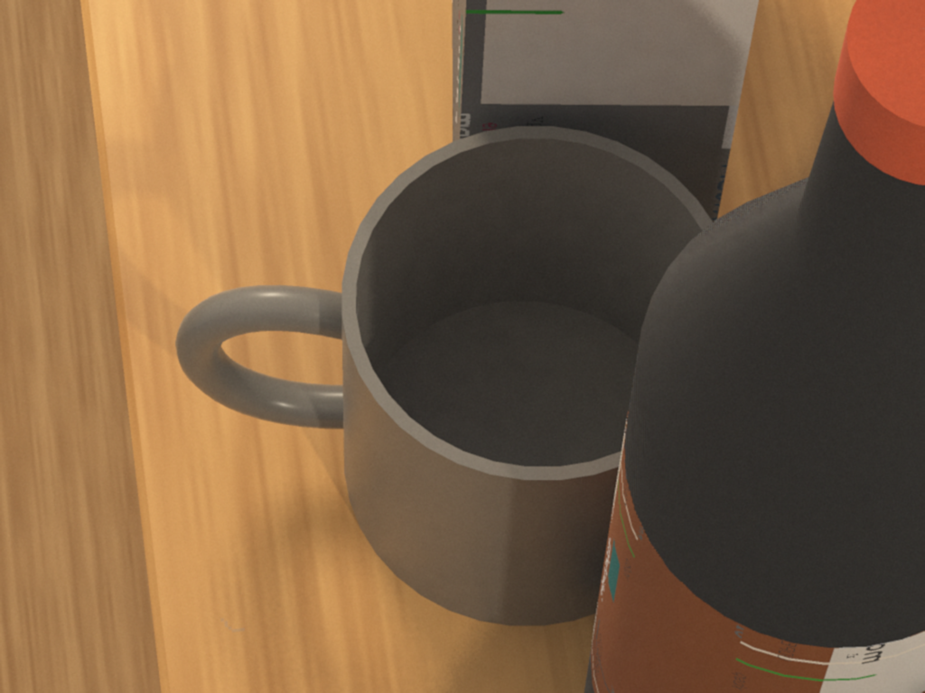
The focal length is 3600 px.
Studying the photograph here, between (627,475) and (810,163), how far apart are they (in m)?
0.219

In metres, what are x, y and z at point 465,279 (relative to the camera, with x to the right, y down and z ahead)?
(0.001, -0.015, 0.823)

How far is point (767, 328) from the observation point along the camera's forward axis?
0.593 meters

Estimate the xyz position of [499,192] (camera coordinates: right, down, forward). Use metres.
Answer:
(0.008, -0.034, 0.788)

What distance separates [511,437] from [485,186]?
6.9cm

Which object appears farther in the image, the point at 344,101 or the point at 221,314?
the point at 344,101

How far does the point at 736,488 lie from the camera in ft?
2.008

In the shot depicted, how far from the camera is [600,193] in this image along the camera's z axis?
2.573ft

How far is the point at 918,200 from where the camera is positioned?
542 millimetres

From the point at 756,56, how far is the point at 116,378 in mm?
688

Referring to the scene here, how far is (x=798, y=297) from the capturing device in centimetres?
58.5

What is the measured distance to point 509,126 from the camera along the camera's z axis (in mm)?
780

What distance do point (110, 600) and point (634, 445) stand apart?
0.855 m

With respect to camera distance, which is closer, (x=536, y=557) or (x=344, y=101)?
(x=536, y=557)

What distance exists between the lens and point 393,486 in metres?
0.769

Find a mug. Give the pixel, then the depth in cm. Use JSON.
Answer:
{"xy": [481, 356], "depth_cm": 83.2}

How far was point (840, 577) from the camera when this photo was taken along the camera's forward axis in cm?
61.8

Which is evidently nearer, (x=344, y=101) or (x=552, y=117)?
(x=552, y=117)
